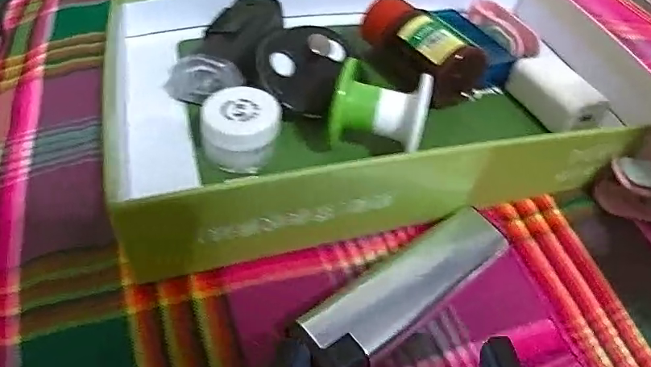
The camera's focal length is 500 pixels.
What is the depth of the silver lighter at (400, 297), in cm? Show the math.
Actual size ≈ 2.0 cm
Edges: (376, 266), (418, 320)
Apparent size = √((418 − 376)² + (320 − 266)²) = 68 px
Distance from the camera = focal length × actual size / apparent size = 500 × 2.0 / 68 = 14.7 cm
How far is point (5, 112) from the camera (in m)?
0.164
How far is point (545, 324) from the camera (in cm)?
15.4
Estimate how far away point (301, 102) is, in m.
0.177
